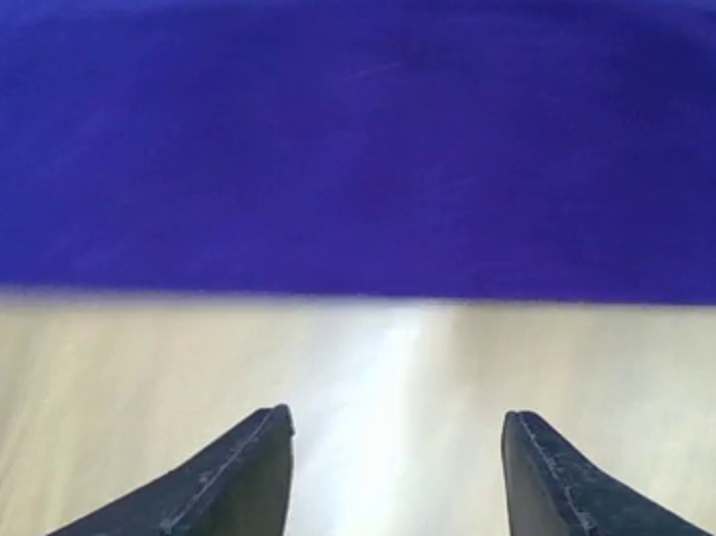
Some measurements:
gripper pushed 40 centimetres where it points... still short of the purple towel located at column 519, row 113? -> no
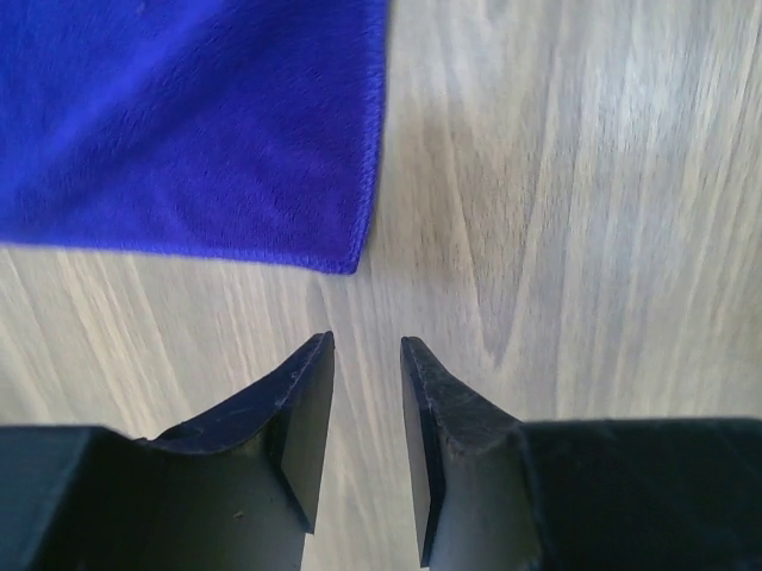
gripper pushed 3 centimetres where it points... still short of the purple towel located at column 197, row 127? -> yes
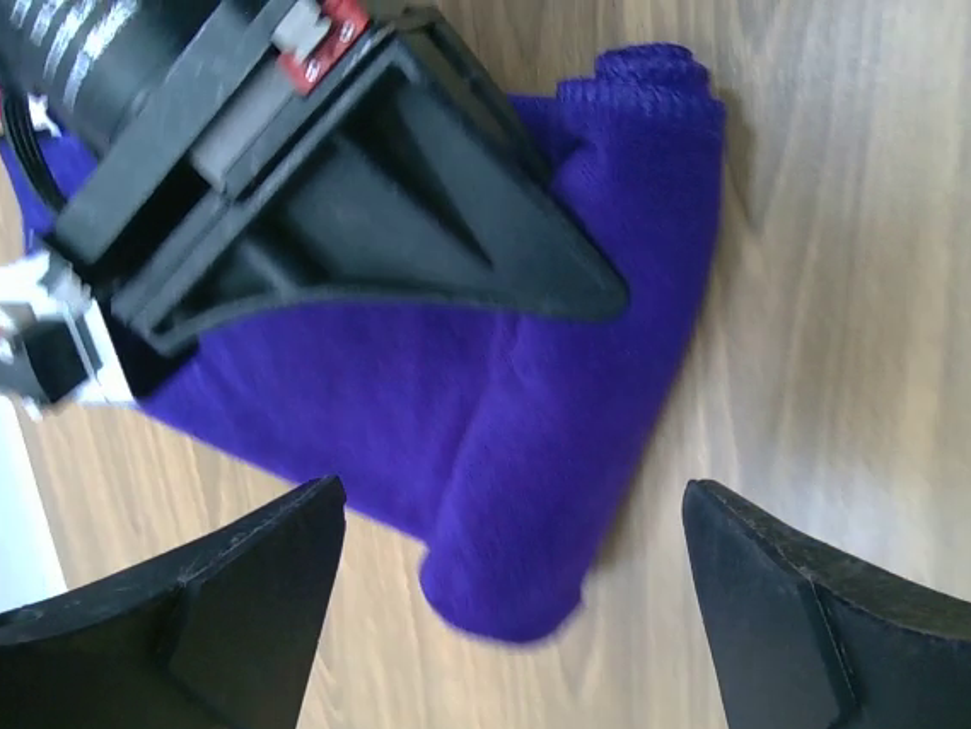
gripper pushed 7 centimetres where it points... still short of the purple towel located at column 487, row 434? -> no
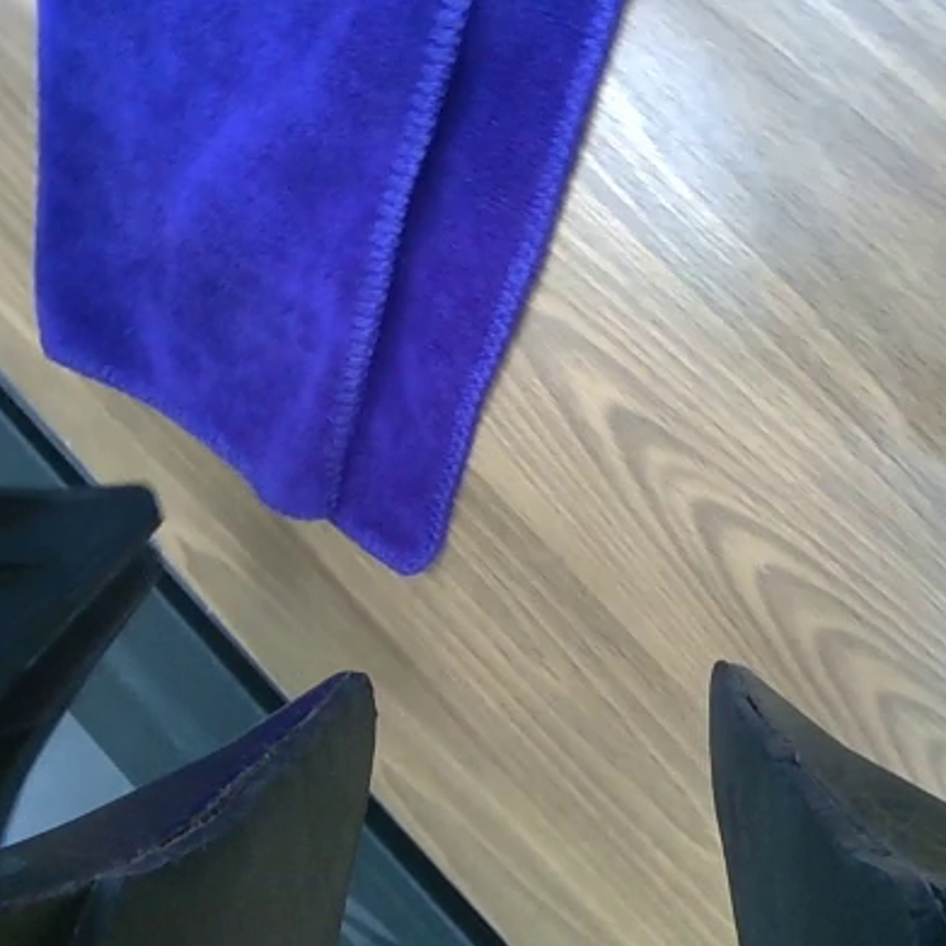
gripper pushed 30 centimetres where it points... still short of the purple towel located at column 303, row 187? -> no
